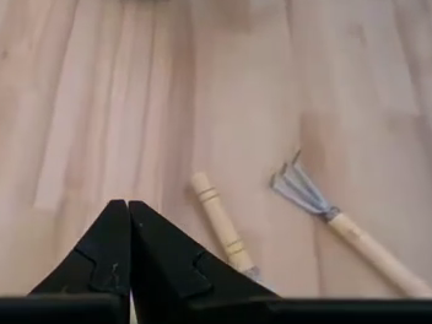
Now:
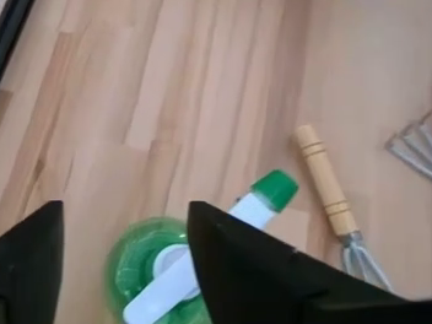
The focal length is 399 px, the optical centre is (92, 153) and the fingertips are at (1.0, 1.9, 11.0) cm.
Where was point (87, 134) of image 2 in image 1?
out of view
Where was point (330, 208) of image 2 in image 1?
[229, 248]
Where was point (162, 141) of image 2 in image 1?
[69, 201]
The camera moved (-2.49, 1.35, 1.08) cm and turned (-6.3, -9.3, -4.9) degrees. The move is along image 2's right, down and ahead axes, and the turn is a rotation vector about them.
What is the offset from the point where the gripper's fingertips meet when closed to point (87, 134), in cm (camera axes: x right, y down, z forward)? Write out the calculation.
Same point in image 1: out of view, so can't triangulate
Depth by eye ≈ 36.0 cm
Right of the camera = (x - centre x) · depth / focal length = (87 - 92) · 36.0 / 399 = -0.5 cm
Down from the camera = (y - centre y) · depth / focal length = (134 - 153) · 36.0 / 399 = -1.7 cm
From the fingertips = (right, down, depth) - fingertips = (-0.5, -1.7, 36.0) - (1.0, 1.9, 11.0) = (-1.5, -3.6, 25.0) cm
Between the fingers? no
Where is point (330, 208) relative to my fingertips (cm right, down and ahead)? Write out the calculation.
Same point in image 1: (229, 248)
Lens distortion: small, but the shift is too small to rely on once the turn is undone
Depth by eye ≈ 31.0 cm
Right of the camera ≈ 18.7 cm
Down from the camera ≈ 4.3 cm
From the fingertips = (right, down, depth) - fingertips = (18.7, 4.3, 31.0) - (1.0, 1.9, 11.0) = (17.7, 2.4, 20.0) cm
Between the fingers? no
